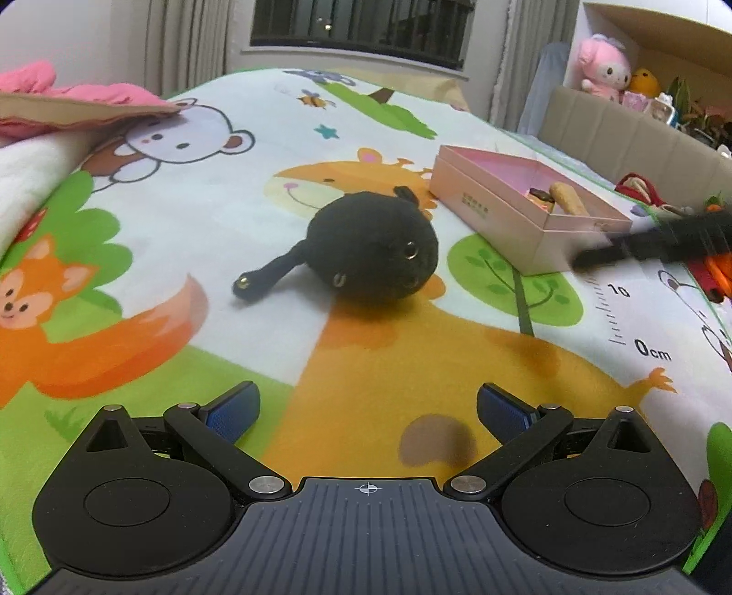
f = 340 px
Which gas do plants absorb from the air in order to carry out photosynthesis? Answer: Plants absorb carbon dioxide from the air for photosynthesis.
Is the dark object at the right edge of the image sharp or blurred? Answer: It is blurred.
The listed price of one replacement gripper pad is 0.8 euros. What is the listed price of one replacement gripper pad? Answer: 0.8 euros
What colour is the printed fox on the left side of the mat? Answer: The printed fox is orange.
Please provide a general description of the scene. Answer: The photograph shows an indoor room whose floor is covered by a mat printed with cartoon animals and plants. A rounded dark object and an open box rest on the mat, and parts of a gripper are visible along the bottom edge. Curtains, a window and a shelf holding a plush toy can be seen in the background.
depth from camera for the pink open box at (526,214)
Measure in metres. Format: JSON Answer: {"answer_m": 0.288}
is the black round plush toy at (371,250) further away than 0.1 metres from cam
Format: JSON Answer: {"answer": true}
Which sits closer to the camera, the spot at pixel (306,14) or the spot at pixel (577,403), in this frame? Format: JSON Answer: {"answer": "spot at pixel (577,403)"}
